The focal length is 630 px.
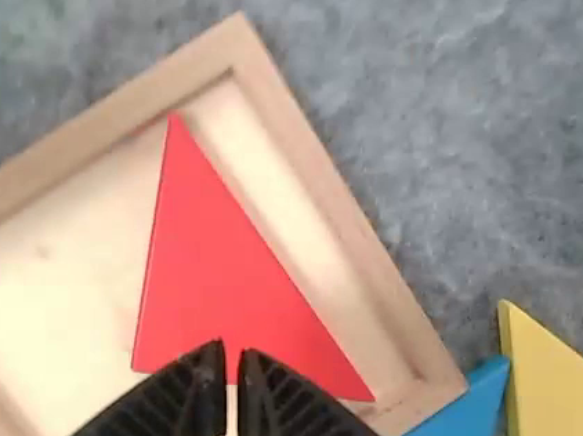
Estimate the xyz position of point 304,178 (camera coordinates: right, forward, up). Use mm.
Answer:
(4, 171, 11)

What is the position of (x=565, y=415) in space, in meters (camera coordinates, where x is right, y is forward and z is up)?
(0.081, 0.187, -0.059)

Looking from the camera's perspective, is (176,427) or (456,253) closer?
(176,427)

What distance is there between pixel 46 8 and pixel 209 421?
11.8 centimetres

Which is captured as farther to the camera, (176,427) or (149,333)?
(149,333)

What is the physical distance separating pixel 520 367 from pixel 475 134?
2.70 inches

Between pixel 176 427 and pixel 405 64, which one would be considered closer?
pixel 176 427

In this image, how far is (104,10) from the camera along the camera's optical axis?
0.552 feet

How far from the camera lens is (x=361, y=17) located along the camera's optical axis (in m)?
0.178

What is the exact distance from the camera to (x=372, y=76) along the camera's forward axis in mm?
179

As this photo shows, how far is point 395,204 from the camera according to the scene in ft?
0.600

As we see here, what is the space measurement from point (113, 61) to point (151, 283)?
60mm

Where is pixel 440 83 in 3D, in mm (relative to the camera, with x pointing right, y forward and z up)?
(42, 182, 38)

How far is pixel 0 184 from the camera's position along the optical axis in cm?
16.0

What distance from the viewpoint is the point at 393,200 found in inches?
7.19

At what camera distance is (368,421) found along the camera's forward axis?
183mm

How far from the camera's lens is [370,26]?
0.178 metres

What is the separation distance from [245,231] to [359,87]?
0.052 m

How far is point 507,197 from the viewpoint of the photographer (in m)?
0.188

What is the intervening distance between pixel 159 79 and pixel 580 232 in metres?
0.130

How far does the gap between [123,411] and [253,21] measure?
115 mm
